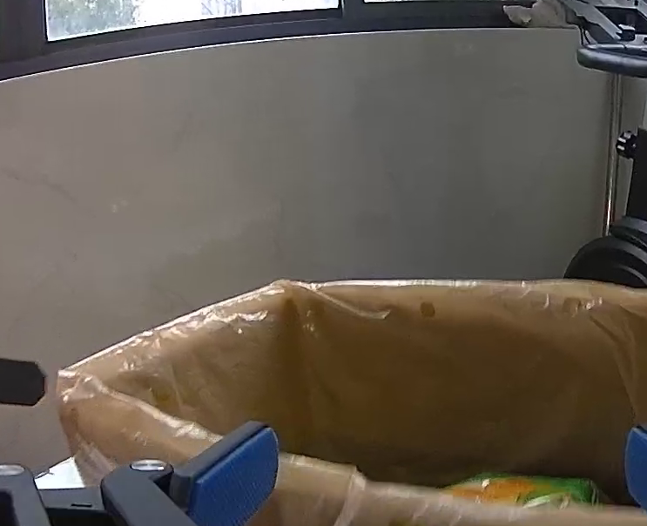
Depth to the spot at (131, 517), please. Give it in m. 0.078
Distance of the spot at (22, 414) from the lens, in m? 1.205
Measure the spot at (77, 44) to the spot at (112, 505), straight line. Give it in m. 1.367
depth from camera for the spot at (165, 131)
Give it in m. 1.197
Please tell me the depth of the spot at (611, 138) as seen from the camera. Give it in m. 1.458
